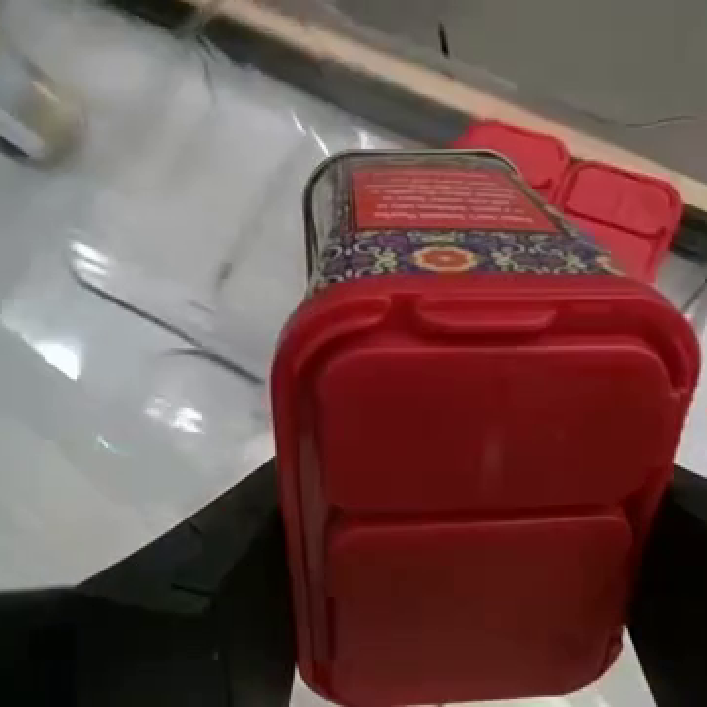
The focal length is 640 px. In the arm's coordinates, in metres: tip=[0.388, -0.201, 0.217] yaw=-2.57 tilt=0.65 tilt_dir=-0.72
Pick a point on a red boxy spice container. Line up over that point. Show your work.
Red boxy spice container: pixel (488, 462)
Spot straight below the gripper: (459, 463)
Error right in the picture ~ 0.008 m
Error up in the picture ~ -0.003 m
Picture right, in the arm's axes = (cos(yaw), sin(yaw)) = (cos(-2.57), sin(-2.57)) = (-0.841, -0.541)
Picture up, in the arm's axes = (-sin(yaw), cos(yaw)) = (0.541, -0.841)
Move = error right * picture right + error up * picture up = 0.008 * (-0.841, -0.541) + (-0.003) * (0.541, -0.841) = (-0.008, -0.002) m
Goal = tip + move = (0.388, -0.201) + (-0.008, -0.002) = (0.380, -0.203) m
Length of the move = sqrt((-0.008)**2 + (-0.002)**2) = 0.008 m
Lined up before moving (within 0.02 m)? 0.008 < 0.02, so yes
